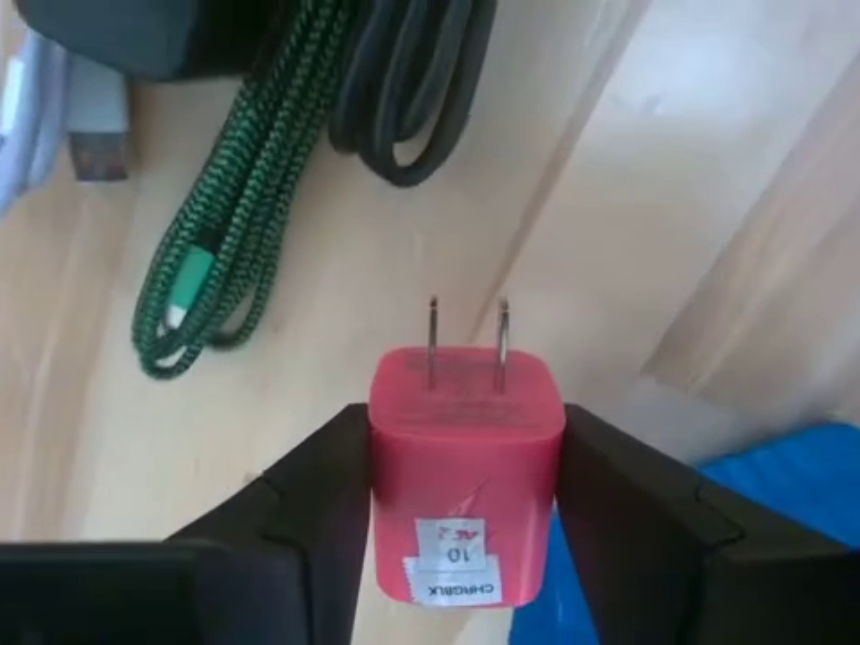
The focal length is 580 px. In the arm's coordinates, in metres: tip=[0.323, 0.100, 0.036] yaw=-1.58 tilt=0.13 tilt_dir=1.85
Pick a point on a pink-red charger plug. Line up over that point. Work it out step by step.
Pink-red charger plug: at (466, 470)
Where the gripper would land: (463, 426)
Error right in the picture ≈ 0.001 m
Error up in the picture ≈ 0.003 m
Picture right, in the arm's axes = (cos(yaw), sin(yaw)) = (cos(-1.58), sin(-1.58)) = (-0.009, -1.000)
Picture up, in the arm's axes = (-sin(yaw), cos(yaw)) = (1.000, -0.009)
Move = error right * picture right + error up * picture up = 0.001 * (-0.009, -1.000) + 0.003 * (1.000, -0.009) = (0.003, -0.001) m
New position = tip + move = (0.323, 0.100) + (0.003, -0.001) = (0.326, 0.099) m
Length of the move = sqrt(0.003^2 + (-0.001)^2) = 0.003 m
Lined up before the move (within 0.02 m)? 0.003 < 0.02, so yes
